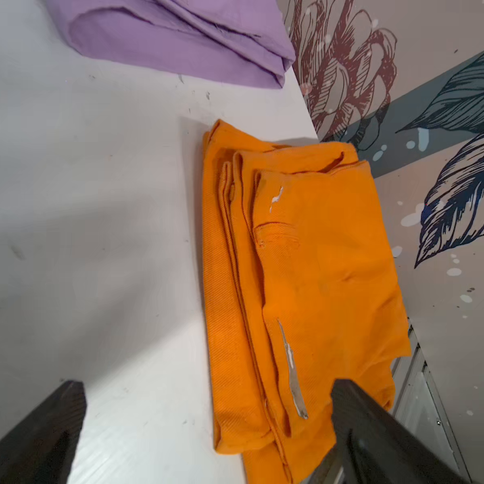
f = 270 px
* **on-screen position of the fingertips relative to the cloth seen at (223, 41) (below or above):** below
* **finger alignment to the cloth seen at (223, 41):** right 1.2 cm, up 12.8 cm
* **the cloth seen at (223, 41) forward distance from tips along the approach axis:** 25.2 cm
